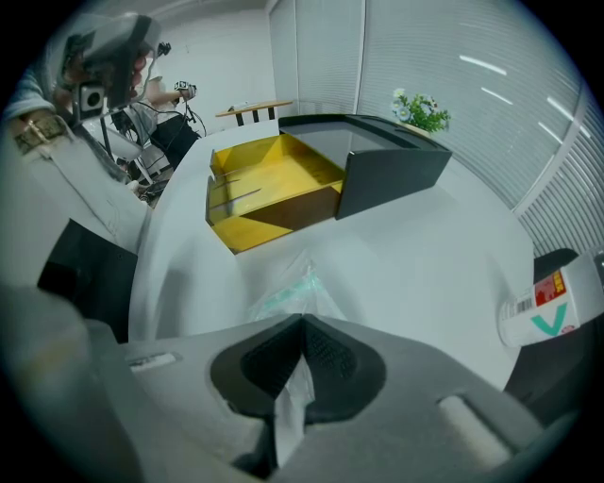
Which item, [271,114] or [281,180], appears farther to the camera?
[271,114]

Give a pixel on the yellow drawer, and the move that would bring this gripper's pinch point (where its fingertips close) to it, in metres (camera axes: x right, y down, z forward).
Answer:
[274, 178], offset (-0.039, -0.155, 0.105)

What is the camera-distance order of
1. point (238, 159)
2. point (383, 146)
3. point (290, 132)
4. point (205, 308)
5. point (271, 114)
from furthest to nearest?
point (271, 114), point (238, 159), point (290, 132), point (383, 146), point (205, 308)

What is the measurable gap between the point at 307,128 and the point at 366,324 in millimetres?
287

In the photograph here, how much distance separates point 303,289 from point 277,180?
16.4 centimetres

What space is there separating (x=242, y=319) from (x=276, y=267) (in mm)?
56

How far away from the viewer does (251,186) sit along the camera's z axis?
0.668 ft

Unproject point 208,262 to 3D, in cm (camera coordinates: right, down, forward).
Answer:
(-10.4, 2.1, 13.8)

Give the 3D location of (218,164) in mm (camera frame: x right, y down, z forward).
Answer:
(-141, -131, 200)

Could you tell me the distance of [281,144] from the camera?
9.28 inches

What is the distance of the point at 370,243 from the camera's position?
0.482ft

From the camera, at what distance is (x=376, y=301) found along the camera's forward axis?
0.374 feet

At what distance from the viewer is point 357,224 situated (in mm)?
162

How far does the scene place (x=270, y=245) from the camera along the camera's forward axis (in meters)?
0.148

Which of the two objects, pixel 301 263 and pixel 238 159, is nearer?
pixel 301 263

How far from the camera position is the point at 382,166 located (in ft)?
0.406

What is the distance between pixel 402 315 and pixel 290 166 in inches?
10.27

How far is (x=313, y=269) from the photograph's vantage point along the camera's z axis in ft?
0.437

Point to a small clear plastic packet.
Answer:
[288, 293]
